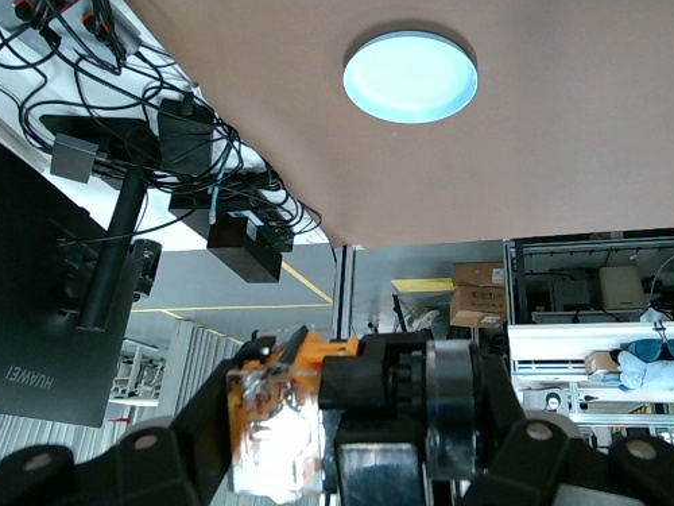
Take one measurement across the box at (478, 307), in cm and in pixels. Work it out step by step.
Actual size: about 28.4 cm
Edge pixels: (478, 286), (478, 327)
Size in the image = 327 - 286 = 41 px
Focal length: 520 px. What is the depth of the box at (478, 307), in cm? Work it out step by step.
Distance from the camera = focal length * actual size / size in the image = 520 * 28.4 / 41 = 360.2 cm
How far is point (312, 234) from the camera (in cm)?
124.8
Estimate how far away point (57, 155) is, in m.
0.885
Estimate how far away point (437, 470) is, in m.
0.131
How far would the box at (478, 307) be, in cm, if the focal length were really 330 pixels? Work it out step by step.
Distance from the camera = focal length * actual size / size in the image = 330 * 28.4 / 41 = 228.6 cm
